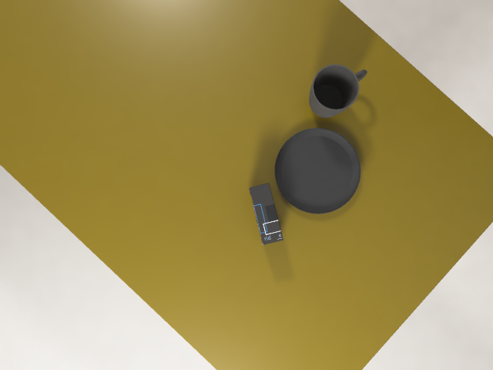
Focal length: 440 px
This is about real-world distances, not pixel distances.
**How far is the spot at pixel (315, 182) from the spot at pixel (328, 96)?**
17.2 cm

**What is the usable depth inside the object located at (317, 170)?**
1.0 cm

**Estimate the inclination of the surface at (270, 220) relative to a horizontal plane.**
0 degrees

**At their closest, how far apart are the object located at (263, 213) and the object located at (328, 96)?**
16.3 cm

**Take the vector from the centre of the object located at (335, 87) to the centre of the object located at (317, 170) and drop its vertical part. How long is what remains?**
14.2 cm

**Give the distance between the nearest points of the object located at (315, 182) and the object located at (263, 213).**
1.7 cm

